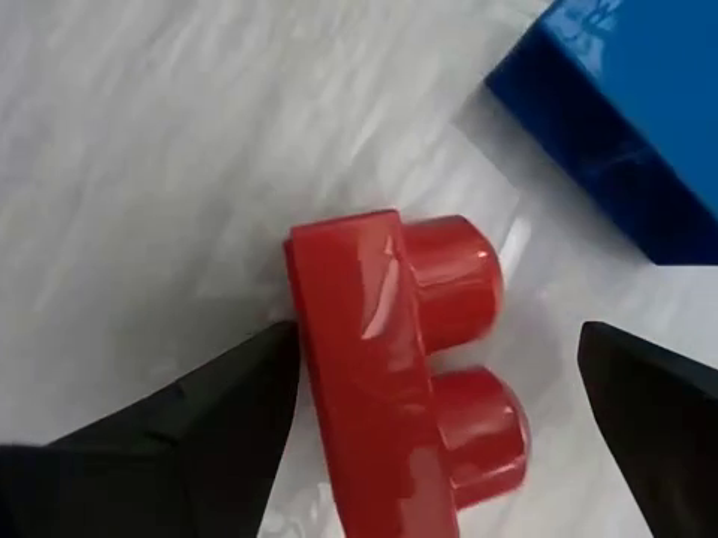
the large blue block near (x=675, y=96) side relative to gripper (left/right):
right
